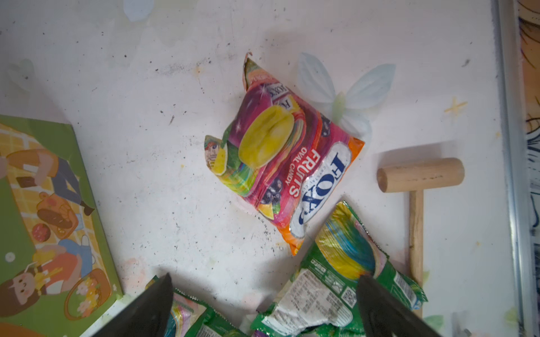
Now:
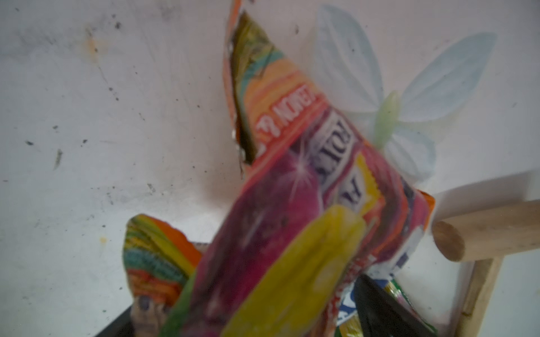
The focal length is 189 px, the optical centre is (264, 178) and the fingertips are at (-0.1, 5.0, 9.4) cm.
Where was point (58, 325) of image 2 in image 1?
[146, 219]
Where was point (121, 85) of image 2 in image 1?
[206, 86]
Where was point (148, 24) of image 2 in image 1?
[222, 61]
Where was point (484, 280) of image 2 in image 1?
[414, 213]
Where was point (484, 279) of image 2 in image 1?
[414, 212]
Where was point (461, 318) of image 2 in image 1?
[410, 251]
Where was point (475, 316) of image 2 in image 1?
[416, 245]
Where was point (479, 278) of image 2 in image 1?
[412, 213]
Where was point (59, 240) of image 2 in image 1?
[161, 163]
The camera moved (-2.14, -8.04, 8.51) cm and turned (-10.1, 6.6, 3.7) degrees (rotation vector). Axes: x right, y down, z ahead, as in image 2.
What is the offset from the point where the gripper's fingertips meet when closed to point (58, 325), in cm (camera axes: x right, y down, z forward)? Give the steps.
Match in image 1: (146, 219)
Lens distortion: small
Without the rotation = (146, 219) rotated by (10.1, -6.6, -3.7) degrees = (119, 196)
Disparity in y = 196 − 325 = -129 px
Pixels from centre = 196 − 178 = 18 px
Depth = (focal length × move down − pixels from centre × move ahead) ÷ disparity = (189 × (-8.04) − 18 × 8.51) ÷ (-129) = (-1519.56 − 153.18) ÷ (-129) = -1672.74 ÷ (-129) = 13.0 cm
Right of the camera ≈ -14.3 cm
Down from the camera ≈ 9.5 cm
From the fingertips = (right, down, depth) − fingertips = (-14.3, 9.5, 13.0) − (-0.1, 5.0, 9.4) = (-14.2, 4.5, 3.6) cm
Is that point where the fingertips would close? no
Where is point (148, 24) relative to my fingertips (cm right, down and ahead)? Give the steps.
Match in image 1: (222, 61)
Lens distortion: small
Without the rotation = (222, 61) rotated by (10.1, -6.6, -3.7) degrees = (180, 7)
Disparity in x = 180 − 148 = 32 px
Pixels from centre = 180 − 264 = -84 px
Depth = (focal length × move right − pixels from centre × move ahead) ÷ disparity = (189 × (-2.14) − (-84) × 8.51) ÷ 32 = (-404.46 − (-714.84)) ÷ 32 = 310.38 ÷ 32 = 9.7 cm
Right of the camera ≈ -5.9 cm
Down from the camera ≈ -7.4 cm
From the fingertips = (right, down, depth) − fingertips = (-5.9, -7.4, 9.7) − (-0.1, 5.0, 9.4) = (-5.8, -12.4, 0.3) cm
Is that point where the fingertips would close? no
